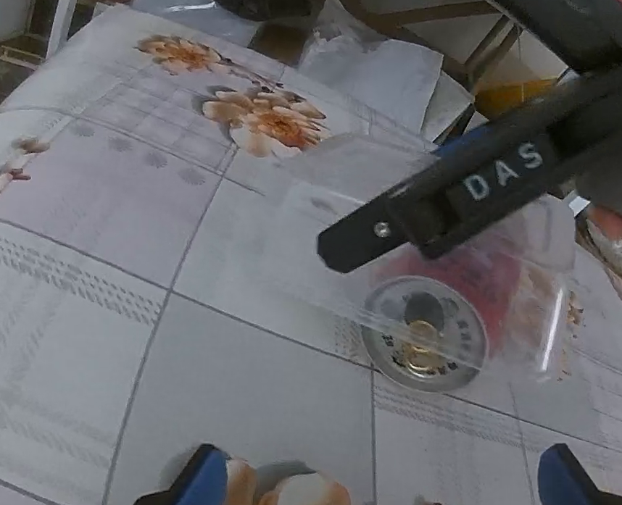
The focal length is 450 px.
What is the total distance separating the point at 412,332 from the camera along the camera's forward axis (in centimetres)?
17.6

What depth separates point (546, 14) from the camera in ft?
0.327

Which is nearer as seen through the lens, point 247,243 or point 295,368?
point 295,368

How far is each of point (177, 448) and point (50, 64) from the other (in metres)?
0.316

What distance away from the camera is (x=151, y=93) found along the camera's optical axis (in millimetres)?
301

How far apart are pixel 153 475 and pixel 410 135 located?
1.399ft

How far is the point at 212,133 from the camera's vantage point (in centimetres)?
29.5

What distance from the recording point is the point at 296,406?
0.175m

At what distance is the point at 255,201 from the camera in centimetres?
26.2

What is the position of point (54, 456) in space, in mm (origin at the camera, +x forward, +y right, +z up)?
(116, -86, -60)

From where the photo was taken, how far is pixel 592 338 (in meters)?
0.357

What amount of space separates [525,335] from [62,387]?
0.175 metres

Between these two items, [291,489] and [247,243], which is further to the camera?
[247,243]

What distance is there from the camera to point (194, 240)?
8.50 inches

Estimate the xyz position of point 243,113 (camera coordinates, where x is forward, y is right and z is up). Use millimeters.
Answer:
(337, -54, 110)

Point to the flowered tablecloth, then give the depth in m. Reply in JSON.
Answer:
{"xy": [86, 298], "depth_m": 0.164}

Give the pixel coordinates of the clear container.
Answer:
(530, 282)

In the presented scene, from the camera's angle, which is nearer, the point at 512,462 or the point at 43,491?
the point at 43,491

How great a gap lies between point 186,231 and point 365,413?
12.2 cm

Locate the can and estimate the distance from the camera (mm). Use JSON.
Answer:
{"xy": [428, 334], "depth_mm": 174}
